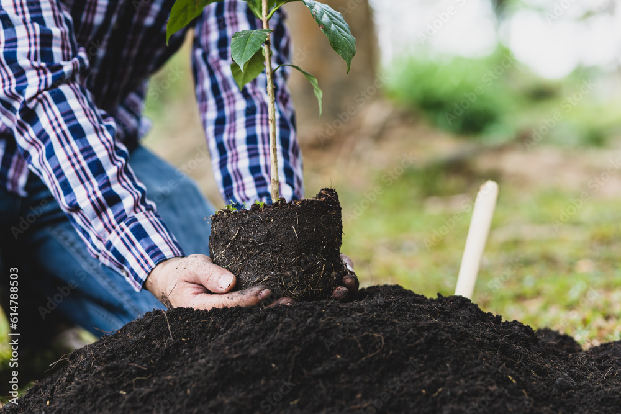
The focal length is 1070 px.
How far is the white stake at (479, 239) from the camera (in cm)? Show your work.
Endpoints: (490, 180), (461, 296)
Actual size ≈ 15.1 cm
Apparent size = √((490 - 461)² + (296 - 180)²) = 120 px
Depth = focal length · actual size / apparent size = 1070 · 15.1 / 120 = 134.6 cm
